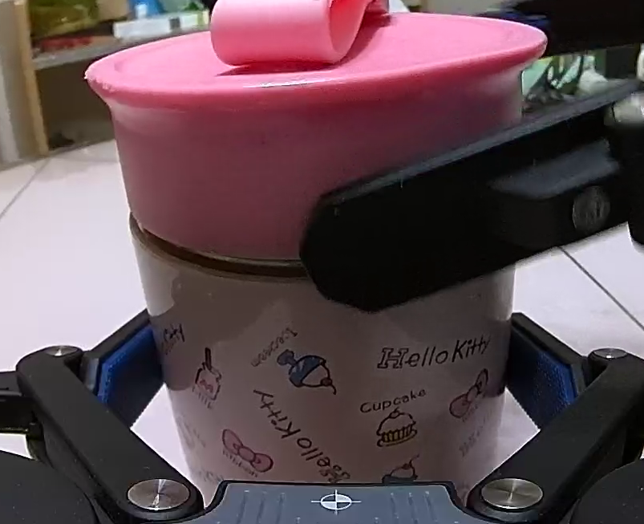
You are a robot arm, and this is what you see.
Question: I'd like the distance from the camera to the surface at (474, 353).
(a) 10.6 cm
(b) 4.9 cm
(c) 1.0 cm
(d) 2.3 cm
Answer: a

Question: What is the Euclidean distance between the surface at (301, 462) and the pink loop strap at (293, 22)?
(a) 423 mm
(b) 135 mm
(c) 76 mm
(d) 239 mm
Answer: c

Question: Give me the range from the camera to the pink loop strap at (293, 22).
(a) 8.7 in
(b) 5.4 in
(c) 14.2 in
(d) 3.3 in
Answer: d

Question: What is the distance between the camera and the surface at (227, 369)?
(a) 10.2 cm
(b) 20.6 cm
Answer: a

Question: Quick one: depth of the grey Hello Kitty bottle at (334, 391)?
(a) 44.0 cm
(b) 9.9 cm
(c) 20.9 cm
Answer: b

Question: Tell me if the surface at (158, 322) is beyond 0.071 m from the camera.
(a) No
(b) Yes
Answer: b

